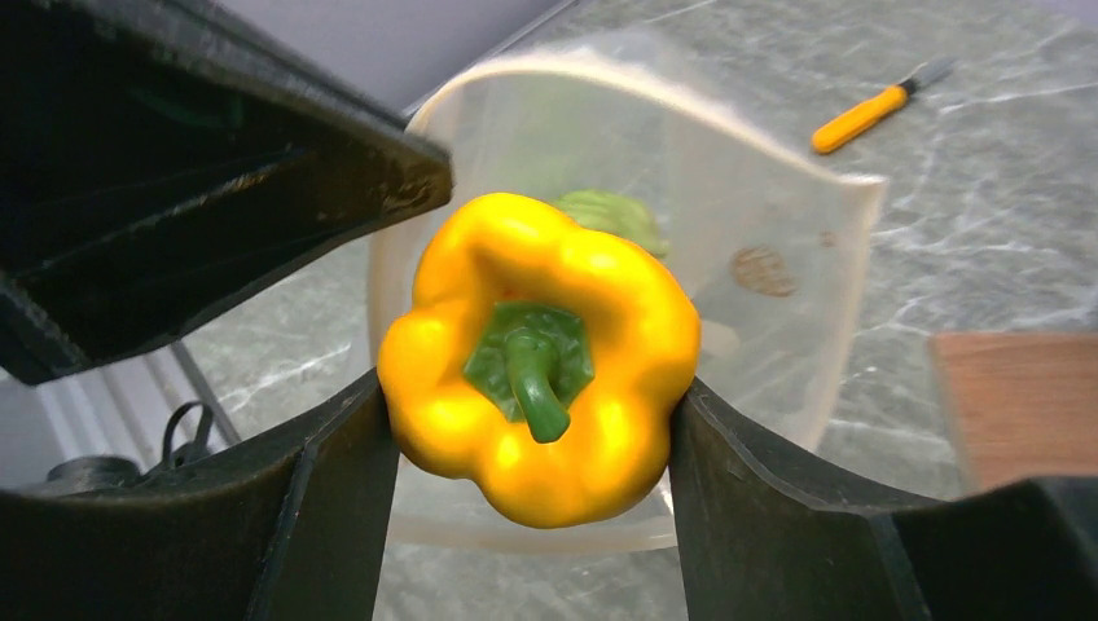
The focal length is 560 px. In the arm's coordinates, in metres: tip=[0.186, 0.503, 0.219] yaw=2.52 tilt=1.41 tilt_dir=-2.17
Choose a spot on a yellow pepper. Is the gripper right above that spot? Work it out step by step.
Yellow pepper: at (539, 352)
Spot straight below the gripper: (537, 378)
Offset right in the picture ≈ 0.007 m
Offset up in the picture ≈ -0.008 m (measured in the arm's xy plane; from this camera angle, the point appears above the landing spot)
Picture right, in the arm's axes = (cos(yaw), sin(yaw)) = (cos(2.52), sin(2.52)) = (-0.813, 0.582)
Picture up, in the arm's axes = (-sin(yaw), cos(yaw)) = (-0.582, -0.813)
Move = offset right × picture right + offset up × picture up = 0.007 × (-0.813, 0.582) + (-0.008) × (-0.582, -0.813) = (-0.001, 0.011) m
Target = tip + move = (0.186, 0.503) + (-0.001, 0.011) = (0.185, 0.514) m
Length of the move = √((-0.001)² + 0.011²) = 0.011 m
Lined up (within 0.02 m)? 0.011 < 0.02, so yes
